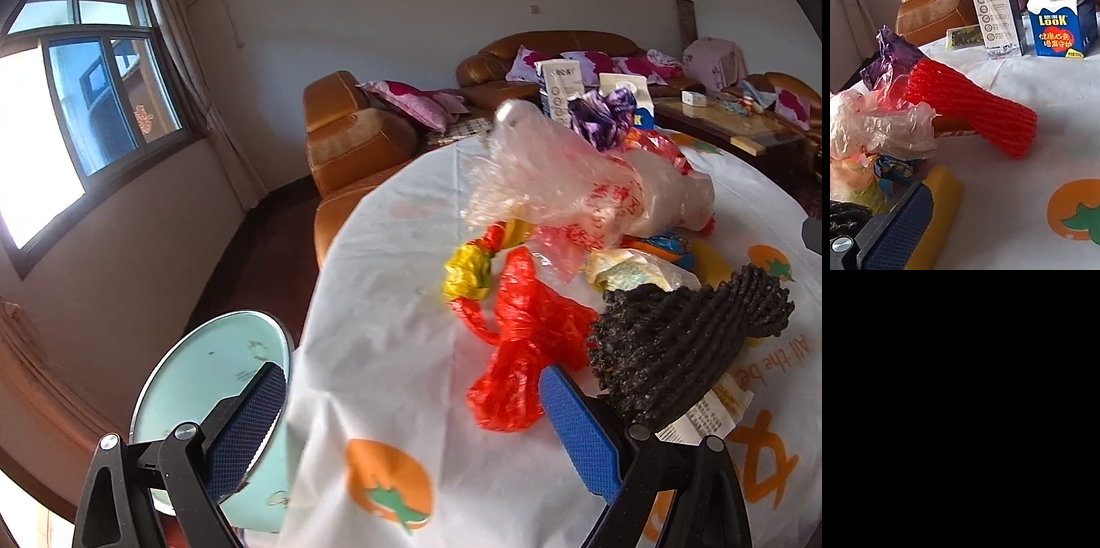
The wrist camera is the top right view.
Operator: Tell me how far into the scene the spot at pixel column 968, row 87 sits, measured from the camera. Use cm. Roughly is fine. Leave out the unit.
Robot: 22
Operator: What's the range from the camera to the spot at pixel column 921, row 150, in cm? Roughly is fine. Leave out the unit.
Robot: 20
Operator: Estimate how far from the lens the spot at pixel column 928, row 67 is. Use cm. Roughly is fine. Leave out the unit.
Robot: 22
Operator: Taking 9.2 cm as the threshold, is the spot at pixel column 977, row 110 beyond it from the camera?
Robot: Yep
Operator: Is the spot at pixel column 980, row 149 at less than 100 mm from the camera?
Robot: Nope
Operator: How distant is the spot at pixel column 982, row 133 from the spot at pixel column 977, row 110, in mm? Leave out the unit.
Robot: 19
